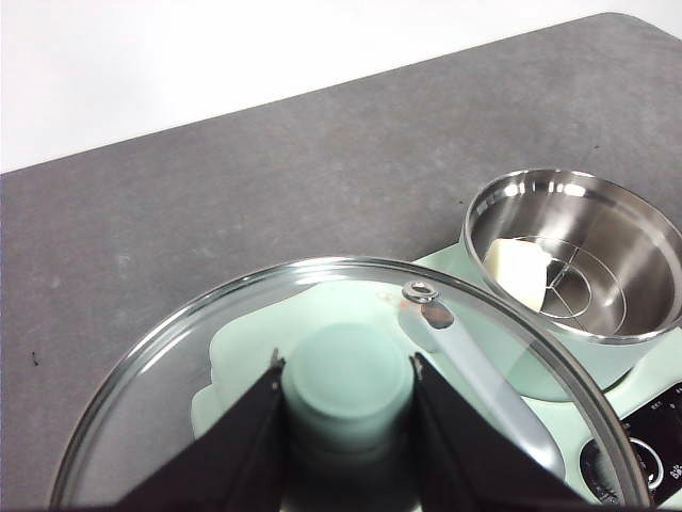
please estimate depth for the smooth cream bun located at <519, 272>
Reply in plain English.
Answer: 34.9 cm or so.
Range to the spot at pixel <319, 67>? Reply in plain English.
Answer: Estimated at 68.7 cm.
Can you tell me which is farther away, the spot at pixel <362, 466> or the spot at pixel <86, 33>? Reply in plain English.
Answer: The spot at pixel <86, 33> is the more distant one.
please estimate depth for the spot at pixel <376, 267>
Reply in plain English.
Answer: The spot at pixel <376, 267> sits about 19.5 cm away.
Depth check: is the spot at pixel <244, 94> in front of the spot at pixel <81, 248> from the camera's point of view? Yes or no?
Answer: no
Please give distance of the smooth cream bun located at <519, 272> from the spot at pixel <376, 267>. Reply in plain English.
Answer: About 19.1 cm, straight-line.
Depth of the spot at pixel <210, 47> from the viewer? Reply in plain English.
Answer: Looks like 58.9 cm.
